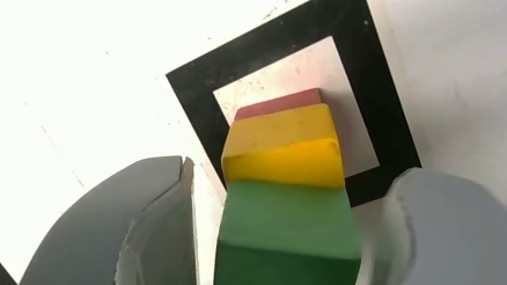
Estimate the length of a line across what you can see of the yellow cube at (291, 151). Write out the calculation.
Actual span ~ 3.9 cm
Edge pixels: (223, 163), (338, 144)
Apparent span = sqrt((338 - 223)**2 + (163 - 144)**2) = 117 px
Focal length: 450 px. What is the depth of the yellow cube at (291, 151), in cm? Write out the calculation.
Depth = focal length * actual span / apparent span = 450 * 3.9 / 117 = 15.0 cm
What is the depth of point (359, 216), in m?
0.245
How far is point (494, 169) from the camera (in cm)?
21.9
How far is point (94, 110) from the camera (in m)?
0.245
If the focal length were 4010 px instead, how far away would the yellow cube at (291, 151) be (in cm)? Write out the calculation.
Depth = focal length * actual span / apparent span = 4010 * 3.9 / 117 = 133.7 cm
